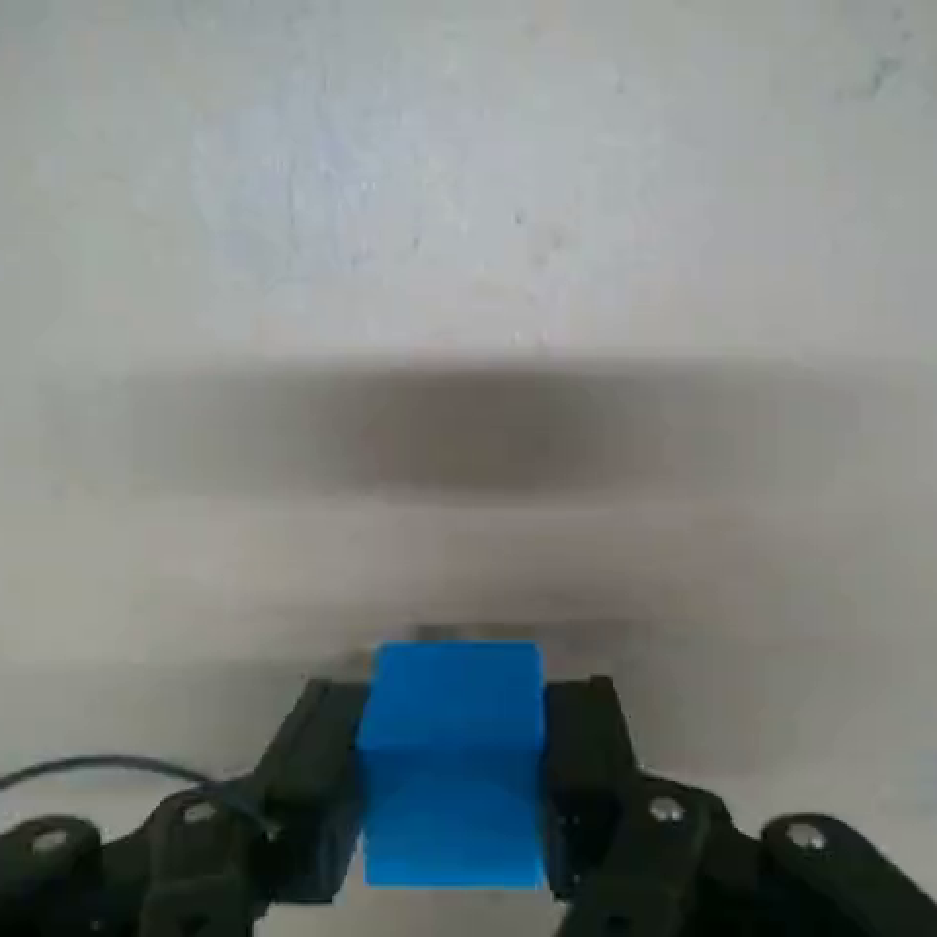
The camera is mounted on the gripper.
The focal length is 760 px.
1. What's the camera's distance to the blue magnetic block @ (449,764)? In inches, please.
about 4.9 in
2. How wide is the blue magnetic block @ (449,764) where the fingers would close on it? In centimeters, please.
about 2.9 cm
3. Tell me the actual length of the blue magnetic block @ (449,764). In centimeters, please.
about 4.3 cm
